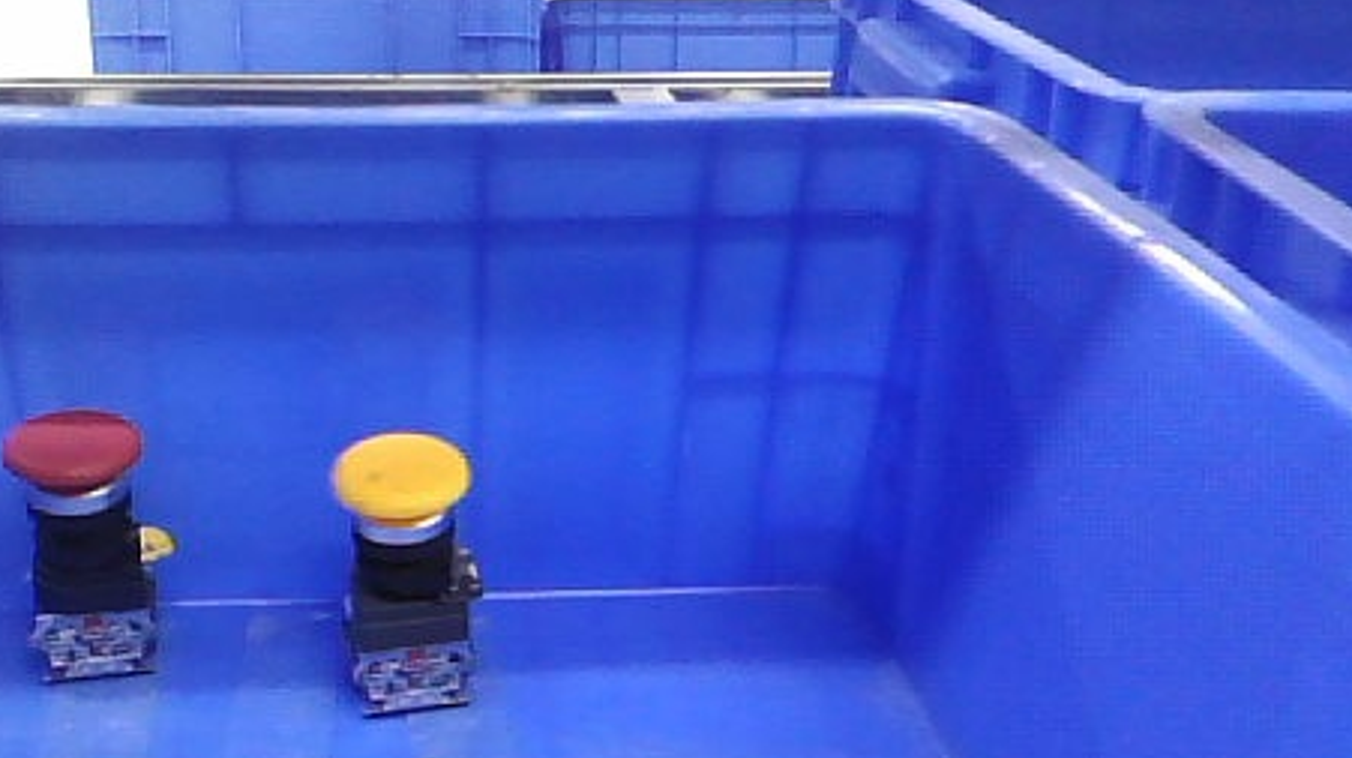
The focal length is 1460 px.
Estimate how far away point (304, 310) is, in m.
0.42
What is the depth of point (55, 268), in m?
0.41
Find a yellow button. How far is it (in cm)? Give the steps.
Pixel: (394, 477)
Opposite edges: (334, 477), (469, 477)
Apparent size = 469 - 334 = 135 px
Physical size ≈ 3.6 cm
Distance from the camera = focal length × physical size / apparent size = 1460 × 3.6 / 135 = 38.9 cm
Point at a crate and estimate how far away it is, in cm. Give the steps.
Pixel: (175, 4)
Opposite edges: (91, 7), (541, 7)
Apparent size = 541 - 91 = 450 px
Physical size ≈ 36.6 cm
Distance from the camera = focal length × physical size / apparent size = 1460 × 36.6 / 450 = 118.7 cm
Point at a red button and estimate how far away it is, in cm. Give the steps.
Pixel: (70, 453)
Opposite edges: (4, 452), (139, 452)
Apparent size = 139 - 4 = 135 px
Physical size ≈ 3.6 cm
Distance from the camera = focal length × physical size / apparent size = 1460 × 3.6 / 135 = 38.9 cm
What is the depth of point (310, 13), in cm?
119.9
